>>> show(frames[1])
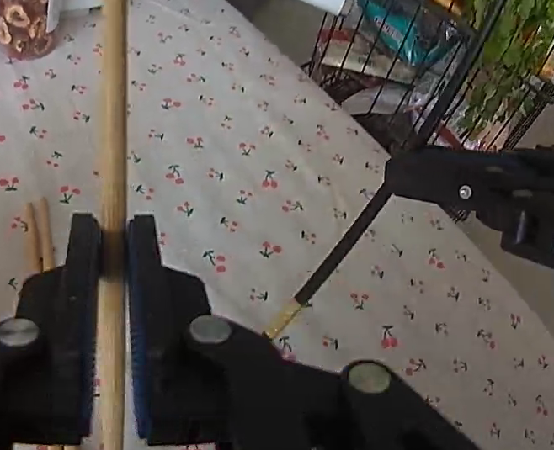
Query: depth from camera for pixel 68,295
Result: It's roughly 8.3 cm from the lens.
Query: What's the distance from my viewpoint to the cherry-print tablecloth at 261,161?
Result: Roughly 41.4 cm from the viewpoint.
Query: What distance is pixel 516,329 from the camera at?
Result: Somewhere near 38.8 cm.
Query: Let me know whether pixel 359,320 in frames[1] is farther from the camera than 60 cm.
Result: No
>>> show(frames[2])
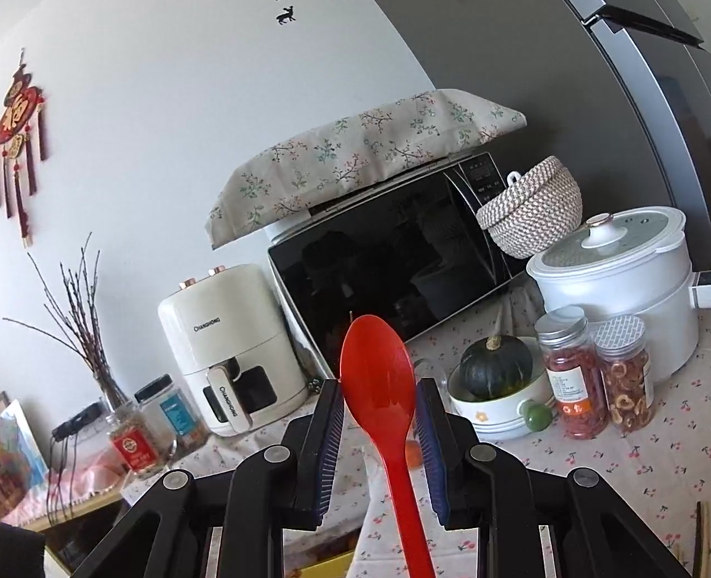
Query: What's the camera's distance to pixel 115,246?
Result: Depth: 75.8 cm.
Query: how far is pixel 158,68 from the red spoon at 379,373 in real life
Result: ~116.1 cm
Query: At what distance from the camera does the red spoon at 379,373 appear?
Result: It's about 12.7 cm away.
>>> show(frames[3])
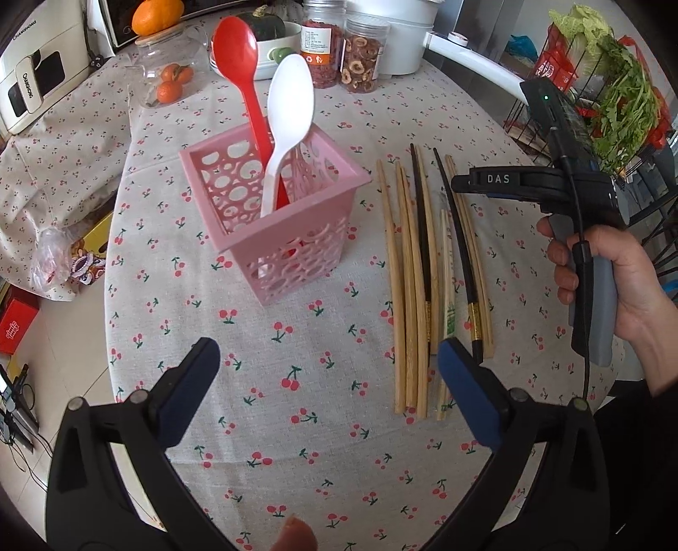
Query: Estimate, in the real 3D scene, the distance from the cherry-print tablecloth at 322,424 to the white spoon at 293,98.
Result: Approximately 19.8 cm.
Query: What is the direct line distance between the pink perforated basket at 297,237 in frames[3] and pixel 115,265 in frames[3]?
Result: Around 19.4 cm.
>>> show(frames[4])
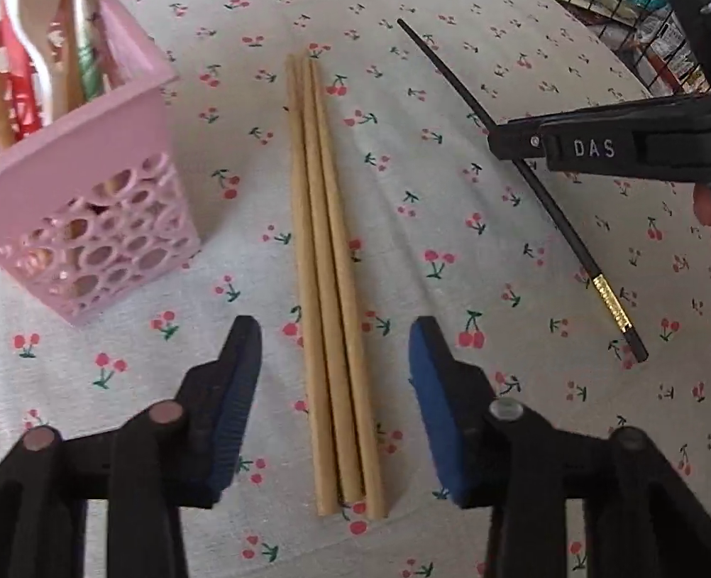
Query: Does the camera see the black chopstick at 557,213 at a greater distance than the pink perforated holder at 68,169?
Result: Yes
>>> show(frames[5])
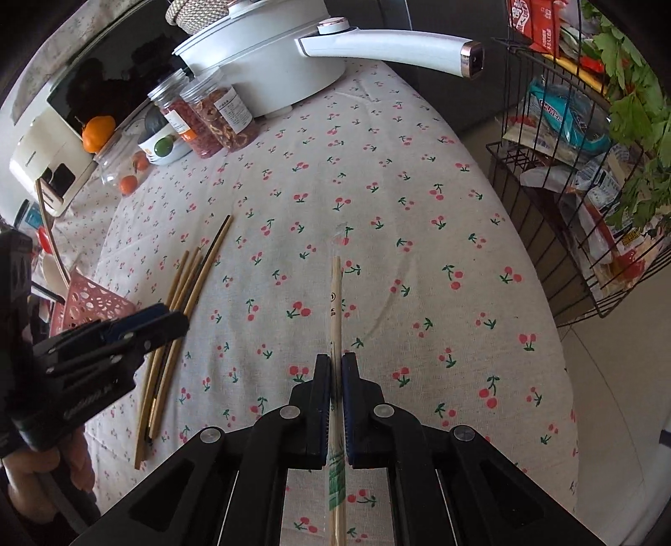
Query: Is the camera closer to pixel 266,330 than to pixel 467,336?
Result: No
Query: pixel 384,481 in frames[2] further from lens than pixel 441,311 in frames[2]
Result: No
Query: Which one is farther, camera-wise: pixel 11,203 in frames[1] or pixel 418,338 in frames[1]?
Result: My answer is pixel 418,338 in frames[1].
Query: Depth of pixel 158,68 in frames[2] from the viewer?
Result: Estimated at 77.5 cm.
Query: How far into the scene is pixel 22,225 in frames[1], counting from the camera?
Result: About 30.3 cm.
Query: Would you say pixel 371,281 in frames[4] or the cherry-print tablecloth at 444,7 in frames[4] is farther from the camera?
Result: The cherry-print tablecloth at 444,7 in frames[4] is the more distant one.
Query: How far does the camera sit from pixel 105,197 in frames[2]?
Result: The camera is 75.3 cm from pixel 105,197 in frames[2].
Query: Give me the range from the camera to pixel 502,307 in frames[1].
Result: Pixel 502,307 in frames[1] sits about 39.6 cm away.
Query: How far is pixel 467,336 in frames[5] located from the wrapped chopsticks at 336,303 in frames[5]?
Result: My estimate is 8.2 cm.
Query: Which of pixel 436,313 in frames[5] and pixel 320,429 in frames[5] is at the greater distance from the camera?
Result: Pixel 436,313 in frames[5] is farther.
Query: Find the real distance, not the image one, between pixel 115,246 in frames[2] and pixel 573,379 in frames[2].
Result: I get 101.3 cm.
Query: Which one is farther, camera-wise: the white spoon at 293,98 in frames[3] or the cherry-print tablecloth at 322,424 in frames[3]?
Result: The cherry-print tablecloth is the farther one.
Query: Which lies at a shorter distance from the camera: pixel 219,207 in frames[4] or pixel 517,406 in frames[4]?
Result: Pixel 517,406 in frames[4] is closer.
